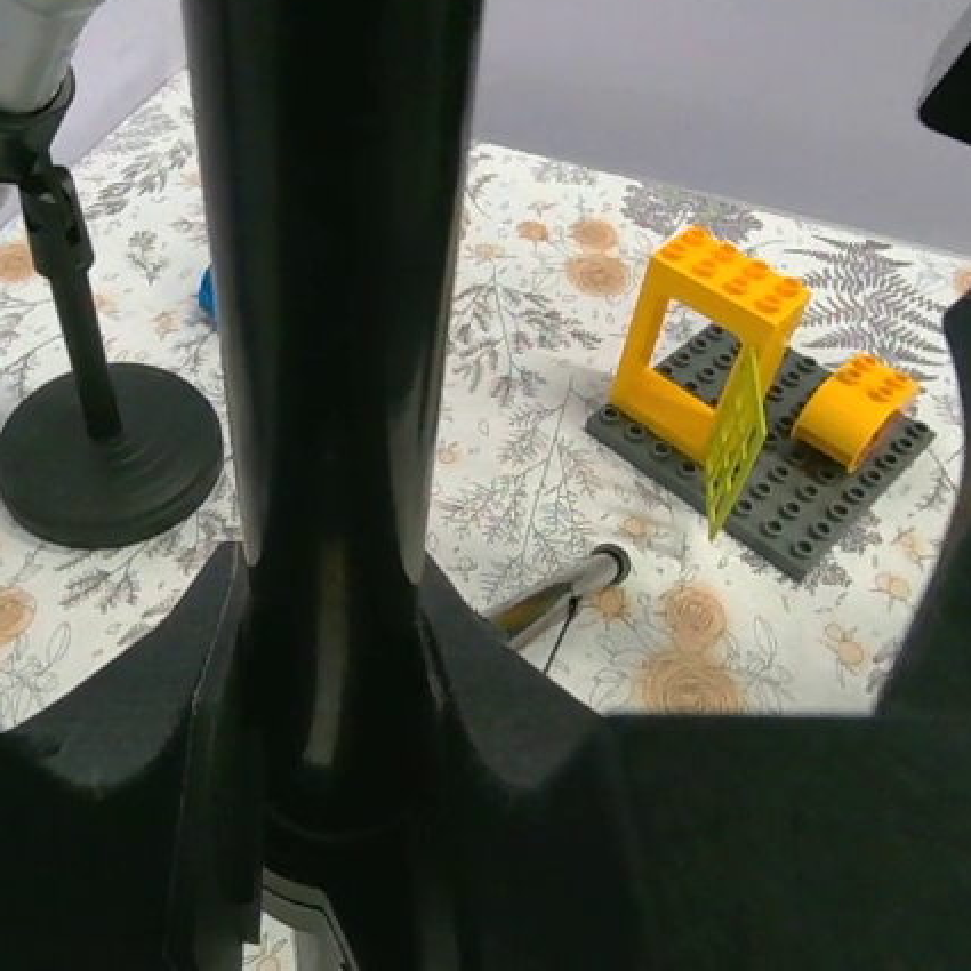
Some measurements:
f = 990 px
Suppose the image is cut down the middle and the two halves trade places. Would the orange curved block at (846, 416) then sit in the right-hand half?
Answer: No.
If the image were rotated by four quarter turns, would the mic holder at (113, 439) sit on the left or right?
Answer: Left.
